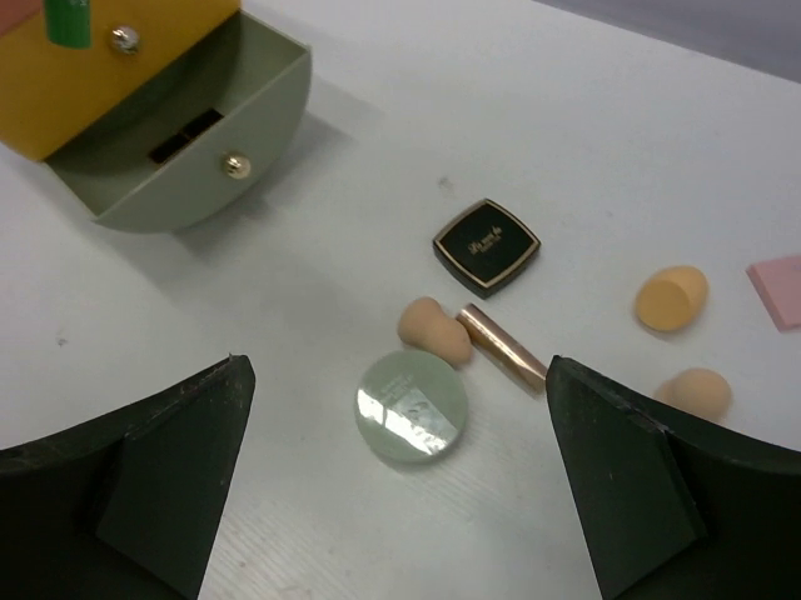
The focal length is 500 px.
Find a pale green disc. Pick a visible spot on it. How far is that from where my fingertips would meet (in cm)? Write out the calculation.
Where the fingertips would meet: pixel (396, 367), depth ≈ 14.9 cm
Pale green disc: pixel (409, 394), depth ≈ 33.2 cm
Forward = object depth − fingertip depth = 33.2 − 14.9 = 18.3 cm
Right of the fingertips ≈ 0.9 cm
Down from the fingertips ≈ 4.4 cm
Straight-line distance = √(forward² + right² + down²) = √(18.3² + 0.9² + 4.4²) = 18.8 cm
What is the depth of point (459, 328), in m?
0.351
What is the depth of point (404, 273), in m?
0.404
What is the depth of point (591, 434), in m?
0.112
